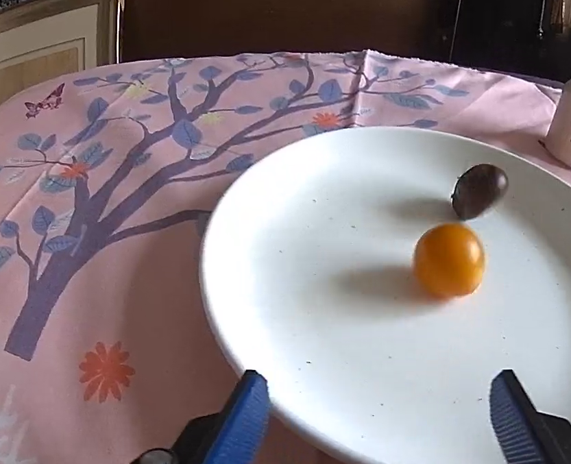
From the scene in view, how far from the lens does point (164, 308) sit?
0.214 meters

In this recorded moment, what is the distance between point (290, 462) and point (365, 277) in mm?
107

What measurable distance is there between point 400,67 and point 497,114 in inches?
5.64

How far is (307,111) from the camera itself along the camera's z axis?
1.270 feet

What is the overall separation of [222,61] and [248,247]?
0.349 m

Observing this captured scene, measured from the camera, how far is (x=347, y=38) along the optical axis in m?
1.005

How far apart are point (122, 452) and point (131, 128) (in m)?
0.291

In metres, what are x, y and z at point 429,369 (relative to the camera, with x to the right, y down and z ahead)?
(0.065, 0.063, 0.177)

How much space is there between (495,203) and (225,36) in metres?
0.946

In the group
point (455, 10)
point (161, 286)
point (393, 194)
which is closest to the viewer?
point (161, 286)

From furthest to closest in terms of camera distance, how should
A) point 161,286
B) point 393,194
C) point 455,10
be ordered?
point 455,10
point 393,194
point 161,286

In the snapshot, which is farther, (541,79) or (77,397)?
(541,79)

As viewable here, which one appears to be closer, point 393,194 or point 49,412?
point 49,412

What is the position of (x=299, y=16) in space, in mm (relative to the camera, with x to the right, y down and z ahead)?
(12, -548, 976)

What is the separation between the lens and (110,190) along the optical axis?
11.79 inches

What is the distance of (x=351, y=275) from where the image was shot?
22.5 cm

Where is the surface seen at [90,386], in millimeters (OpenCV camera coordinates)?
(-98, 70, 180)

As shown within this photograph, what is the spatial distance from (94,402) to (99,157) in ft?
0.745

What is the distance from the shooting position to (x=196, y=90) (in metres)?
0.426

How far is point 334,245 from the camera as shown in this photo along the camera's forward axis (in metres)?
0.241

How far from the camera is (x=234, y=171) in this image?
0.314 meters

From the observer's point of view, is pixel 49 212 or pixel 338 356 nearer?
pixel 338 356

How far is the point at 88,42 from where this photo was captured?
931 millimetres
